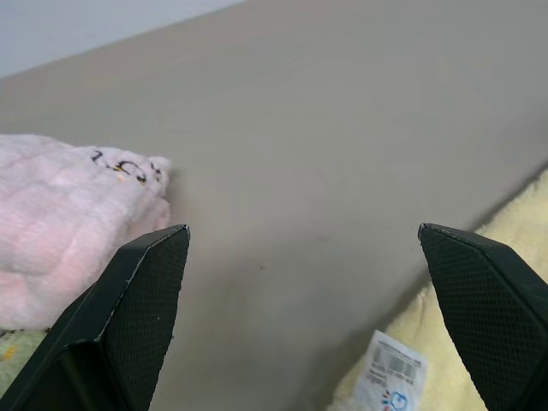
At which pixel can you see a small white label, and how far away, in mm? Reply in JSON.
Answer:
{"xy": [390, 372], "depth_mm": 137}

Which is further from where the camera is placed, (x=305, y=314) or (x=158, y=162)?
(x=158, y=162)

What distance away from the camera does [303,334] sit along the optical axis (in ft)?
0.560

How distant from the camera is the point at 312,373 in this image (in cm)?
15.8

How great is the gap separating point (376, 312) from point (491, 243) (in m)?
0.104

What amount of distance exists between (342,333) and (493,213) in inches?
4.67

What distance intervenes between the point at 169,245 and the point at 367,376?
101mm

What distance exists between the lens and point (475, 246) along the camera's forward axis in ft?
0.256

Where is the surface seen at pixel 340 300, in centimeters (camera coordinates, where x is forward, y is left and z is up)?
(18.0, -3.5, -5.0)

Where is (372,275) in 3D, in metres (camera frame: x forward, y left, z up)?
(0.186, -0.055, -0.038)

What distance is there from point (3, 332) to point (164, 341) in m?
0.098

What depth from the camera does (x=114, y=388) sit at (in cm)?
6.1

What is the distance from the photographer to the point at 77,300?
0.065 metres

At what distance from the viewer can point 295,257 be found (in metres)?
0.205

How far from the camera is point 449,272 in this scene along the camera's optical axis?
8.7cm

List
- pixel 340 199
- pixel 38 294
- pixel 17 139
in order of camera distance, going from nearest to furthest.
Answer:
pixel 38 294, pixel 17 139, pixel 340 199

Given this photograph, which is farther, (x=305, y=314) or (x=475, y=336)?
(x=305, y=314)

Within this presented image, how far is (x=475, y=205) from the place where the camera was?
0.206 metres
